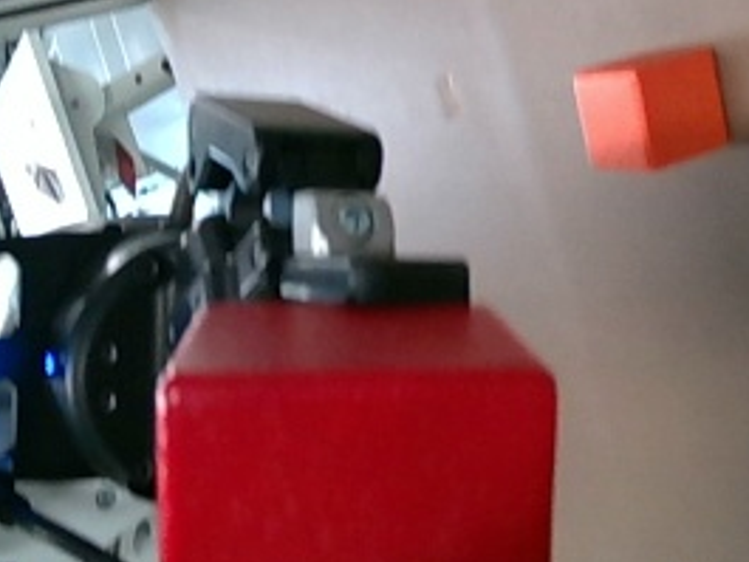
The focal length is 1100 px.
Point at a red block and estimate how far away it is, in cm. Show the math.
Position in the image: (357, 456)
Edges: (162, 526), (549, 526)
Apparent size = 549 − 162 = 387 px
Real size ≈ 5.5 cm
Distance = focal length × real size / apparent size = 1100 × 5.5 / 387 = 15.6 cm
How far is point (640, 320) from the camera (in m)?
0.64
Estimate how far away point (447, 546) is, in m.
0.16
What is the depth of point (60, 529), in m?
0.29
